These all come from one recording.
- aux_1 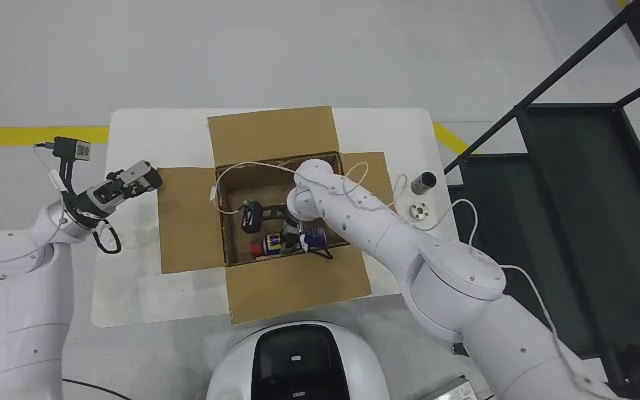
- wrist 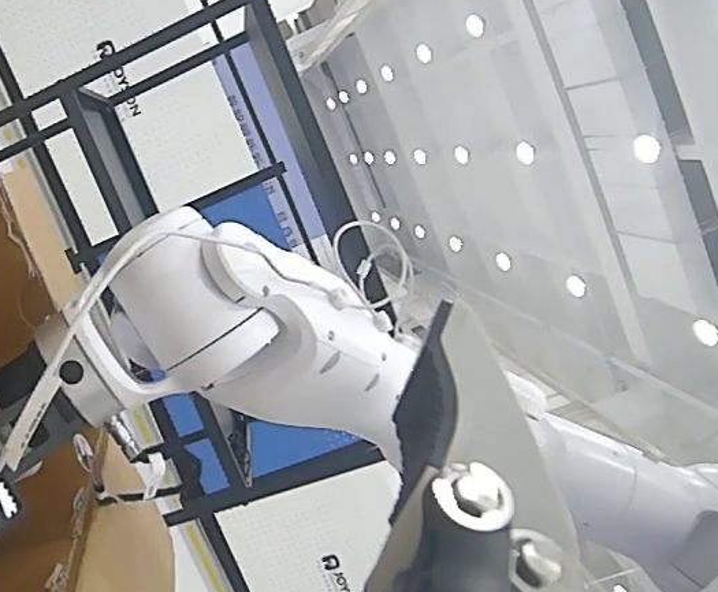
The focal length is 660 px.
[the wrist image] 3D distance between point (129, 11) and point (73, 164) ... 2.6 ft
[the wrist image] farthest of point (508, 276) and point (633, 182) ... point (508, 276)
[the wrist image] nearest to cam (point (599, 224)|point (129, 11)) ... point (129, 11)
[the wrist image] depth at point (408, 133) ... 22.8 ft
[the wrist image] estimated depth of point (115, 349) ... 1.2 ft
